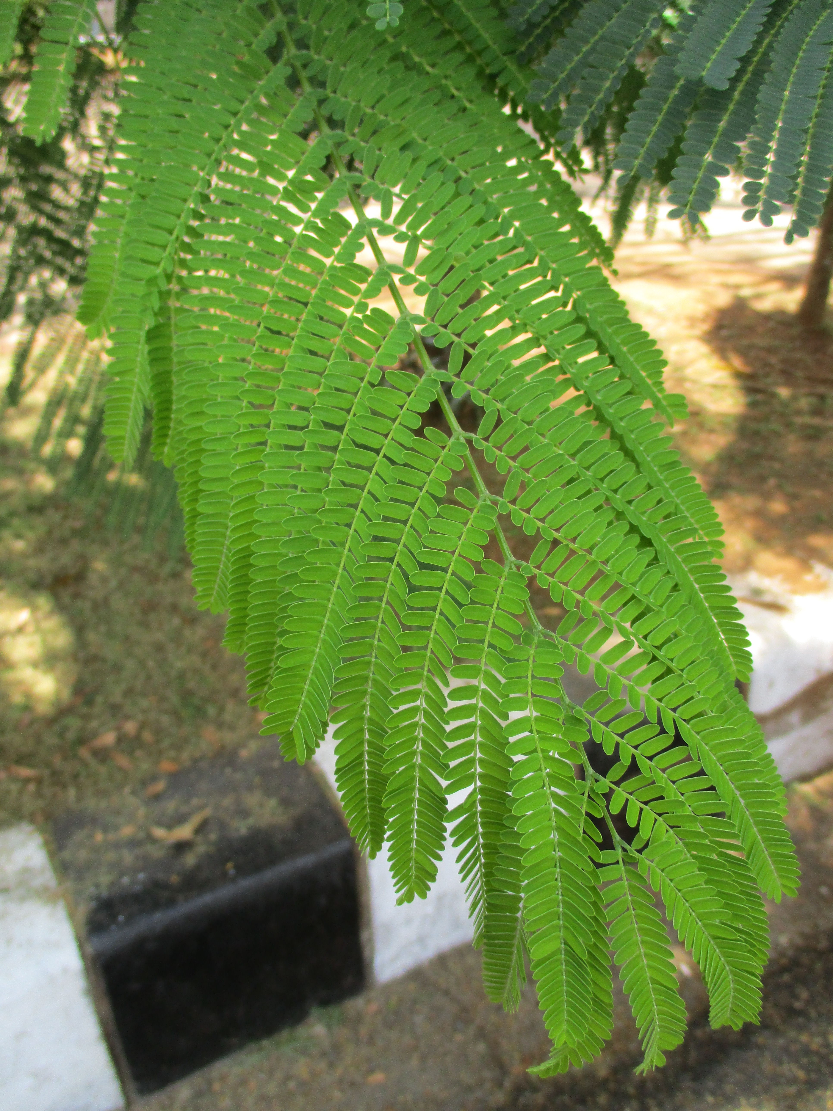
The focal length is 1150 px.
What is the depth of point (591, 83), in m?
0.394
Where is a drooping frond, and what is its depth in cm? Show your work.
Position in the image: (643, 960)
Endpoints: (616, 851), (663, 1062)
Span in pixels = sqrt((663 - 616)^2 + (1062 - 851)^2) = 216 px
Real span: about 5.9 cm
Depth = focal length * real span / span in pixels = 1150 * 5.9 / 216 = 31.4 cm
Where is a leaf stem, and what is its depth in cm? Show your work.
Position in the image: (406, 310)
Endpoints: (285, 30), (534, 621)
Span in pixels = sqrt((534 - 285)^2 + (621 - 30)^2) = 641 px
Real span: about 18.4 cm
Depth = focal length * real span / span in pixels = 1150 * 18.4 / 641 = 33.0 cm
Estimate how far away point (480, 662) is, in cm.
31.0
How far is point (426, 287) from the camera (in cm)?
34.0
